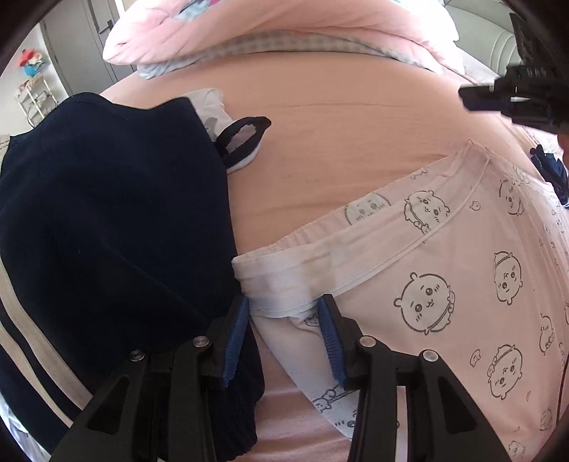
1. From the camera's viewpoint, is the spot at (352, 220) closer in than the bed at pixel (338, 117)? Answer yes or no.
yes
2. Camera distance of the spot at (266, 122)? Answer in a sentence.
That's 16.0 cm.
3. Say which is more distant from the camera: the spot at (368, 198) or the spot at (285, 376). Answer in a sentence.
The spot at (368, 198) is the farther one.
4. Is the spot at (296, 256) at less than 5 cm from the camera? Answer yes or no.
no
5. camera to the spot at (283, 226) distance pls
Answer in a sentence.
It's 12.9 cm away.
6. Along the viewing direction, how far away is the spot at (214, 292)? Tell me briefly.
Roughly 10.6 cm from the viewpoint.
